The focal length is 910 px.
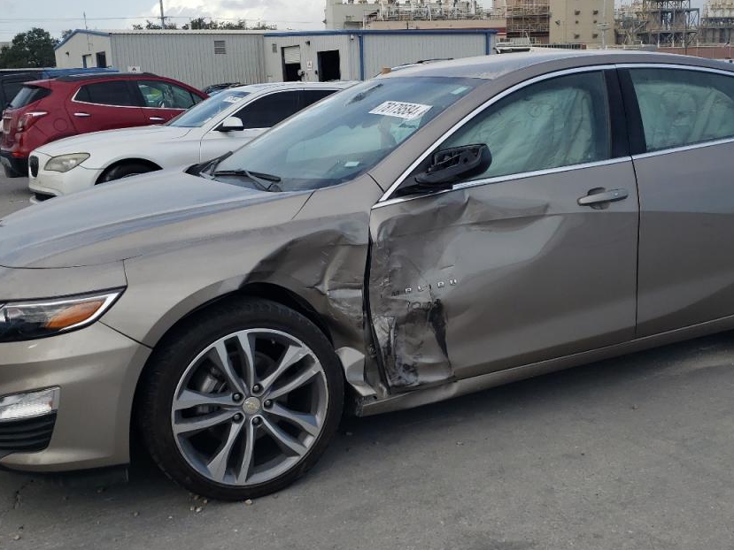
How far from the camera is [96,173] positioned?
964cm

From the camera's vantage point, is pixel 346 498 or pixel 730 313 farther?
pixel 730 313

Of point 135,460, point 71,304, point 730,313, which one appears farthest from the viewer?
point 730,313

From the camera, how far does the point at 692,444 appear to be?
12.9 ft

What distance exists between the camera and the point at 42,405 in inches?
126

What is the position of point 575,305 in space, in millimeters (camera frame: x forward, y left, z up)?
(4098, -944, -139)

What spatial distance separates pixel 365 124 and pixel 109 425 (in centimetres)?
186

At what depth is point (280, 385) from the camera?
3.55m

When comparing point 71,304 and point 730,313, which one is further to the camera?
point 730,313

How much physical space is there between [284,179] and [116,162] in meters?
6.16

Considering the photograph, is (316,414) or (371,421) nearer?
(316,414)

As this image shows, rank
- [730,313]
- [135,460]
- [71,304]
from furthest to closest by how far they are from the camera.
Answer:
1. [730,313]
2. [135,460]
3. [71,304]

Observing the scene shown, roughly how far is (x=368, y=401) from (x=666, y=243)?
166 cm

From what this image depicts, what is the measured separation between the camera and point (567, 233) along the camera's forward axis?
158 inches

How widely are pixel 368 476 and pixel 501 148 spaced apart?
1.53 m

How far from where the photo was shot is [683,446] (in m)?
3.91

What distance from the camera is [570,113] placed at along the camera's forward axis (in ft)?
13.8

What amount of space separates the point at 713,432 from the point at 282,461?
6.41ft

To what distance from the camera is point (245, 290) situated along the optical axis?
3.54 m

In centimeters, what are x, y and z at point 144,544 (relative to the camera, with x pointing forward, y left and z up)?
(328, 80, -97)

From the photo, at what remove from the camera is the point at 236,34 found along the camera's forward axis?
142ft

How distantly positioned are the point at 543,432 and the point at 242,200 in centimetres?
171

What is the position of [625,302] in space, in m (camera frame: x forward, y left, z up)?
(4.25, -1.22, -0.13)
